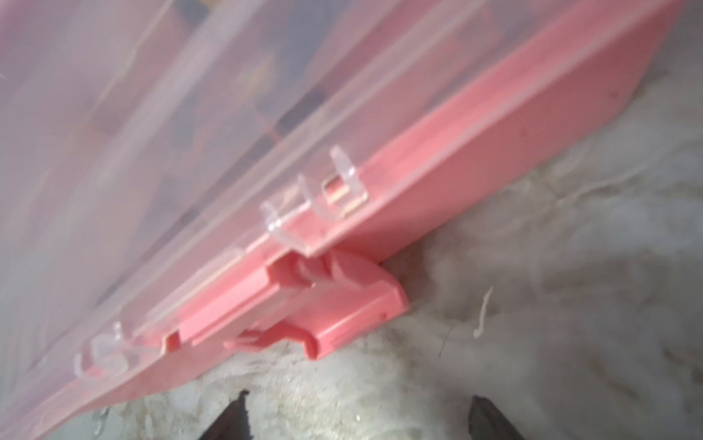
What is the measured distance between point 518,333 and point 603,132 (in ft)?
0.231

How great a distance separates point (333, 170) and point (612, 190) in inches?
3.90

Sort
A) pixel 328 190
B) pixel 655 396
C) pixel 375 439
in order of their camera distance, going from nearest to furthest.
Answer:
pixel 328 190 < pixel 655 396 < pixel 375 439

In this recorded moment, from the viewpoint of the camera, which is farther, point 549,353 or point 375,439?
point 375,439

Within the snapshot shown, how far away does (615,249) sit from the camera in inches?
4.09

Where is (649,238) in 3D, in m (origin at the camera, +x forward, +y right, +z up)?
(0.100, 0.093, -0.005)

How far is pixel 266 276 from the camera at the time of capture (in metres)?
0.076

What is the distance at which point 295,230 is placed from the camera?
69mm

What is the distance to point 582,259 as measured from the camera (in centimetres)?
10.8

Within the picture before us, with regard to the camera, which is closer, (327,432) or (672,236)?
(672,236)

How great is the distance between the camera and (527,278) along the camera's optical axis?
4.51 inches

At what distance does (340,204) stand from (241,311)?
0.038 meters

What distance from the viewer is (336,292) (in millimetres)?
108

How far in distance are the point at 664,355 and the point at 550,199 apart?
0.054m

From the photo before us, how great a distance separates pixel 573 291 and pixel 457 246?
40mm

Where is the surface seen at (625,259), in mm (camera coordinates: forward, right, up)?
(102, 87, -12)

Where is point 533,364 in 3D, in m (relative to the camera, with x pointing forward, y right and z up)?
(0.109, 0.061, -0.045)

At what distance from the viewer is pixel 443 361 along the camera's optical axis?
0.123m

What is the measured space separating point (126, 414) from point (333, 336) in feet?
0.534

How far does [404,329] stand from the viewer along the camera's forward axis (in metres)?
0.132

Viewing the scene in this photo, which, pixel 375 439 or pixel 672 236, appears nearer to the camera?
pixel 672 236

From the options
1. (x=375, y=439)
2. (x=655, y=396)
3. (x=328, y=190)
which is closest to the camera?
(x=328, y=190)

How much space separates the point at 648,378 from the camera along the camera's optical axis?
94 millimetres
